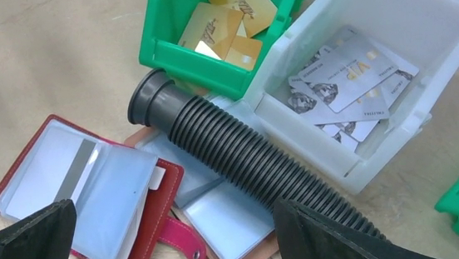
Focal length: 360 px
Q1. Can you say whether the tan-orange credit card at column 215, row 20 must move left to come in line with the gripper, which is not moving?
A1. Yes.

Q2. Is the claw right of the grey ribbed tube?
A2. No.

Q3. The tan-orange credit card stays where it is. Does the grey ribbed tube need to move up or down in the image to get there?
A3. up

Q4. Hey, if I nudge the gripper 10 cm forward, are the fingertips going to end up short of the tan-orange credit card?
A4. Yes.

